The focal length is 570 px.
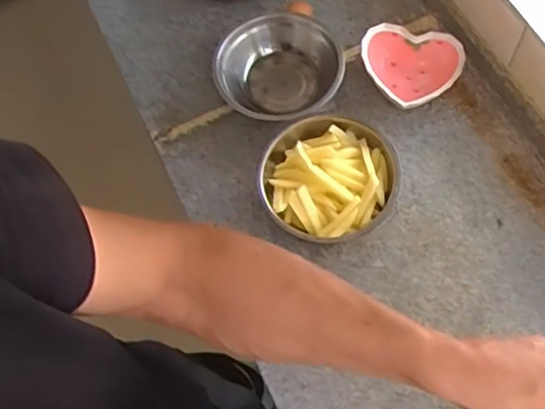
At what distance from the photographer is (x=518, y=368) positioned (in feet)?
1.274

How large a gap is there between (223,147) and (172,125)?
8.7cm

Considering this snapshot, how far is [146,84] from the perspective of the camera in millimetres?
946

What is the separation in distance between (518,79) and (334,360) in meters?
0.549

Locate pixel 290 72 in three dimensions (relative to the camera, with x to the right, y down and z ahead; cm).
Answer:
(2.9, -20.3, 88.2)

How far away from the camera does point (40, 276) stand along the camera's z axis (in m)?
0.329

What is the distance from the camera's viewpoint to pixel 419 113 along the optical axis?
2.722 feet

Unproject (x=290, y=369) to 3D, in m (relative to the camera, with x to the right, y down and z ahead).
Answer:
(0.024, 0.206, 0.730)

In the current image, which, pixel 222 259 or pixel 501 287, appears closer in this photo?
pixel 222 259

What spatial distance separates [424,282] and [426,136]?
0.220 meters

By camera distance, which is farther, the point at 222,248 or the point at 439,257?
the point at 439,257

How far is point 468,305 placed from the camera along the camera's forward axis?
2.353 ft

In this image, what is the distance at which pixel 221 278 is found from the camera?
418 millimetres

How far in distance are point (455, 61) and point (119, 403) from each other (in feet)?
2.116

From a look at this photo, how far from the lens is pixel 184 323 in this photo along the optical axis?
0.434m

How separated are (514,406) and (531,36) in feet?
1.700

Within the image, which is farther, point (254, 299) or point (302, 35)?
point (302, 35)

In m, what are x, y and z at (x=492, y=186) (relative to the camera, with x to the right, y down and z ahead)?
(0.306, -0.024, 0.763)

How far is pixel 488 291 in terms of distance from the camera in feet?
2.360

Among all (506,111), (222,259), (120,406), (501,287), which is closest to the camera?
(120,406)

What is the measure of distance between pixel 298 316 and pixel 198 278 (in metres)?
0.075

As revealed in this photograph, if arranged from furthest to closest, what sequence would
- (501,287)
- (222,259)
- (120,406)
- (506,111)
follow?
1. (506,111)
2. (501,287)
3. (222,259)
4. (120,406)

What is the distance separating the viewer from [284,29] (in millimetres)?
856
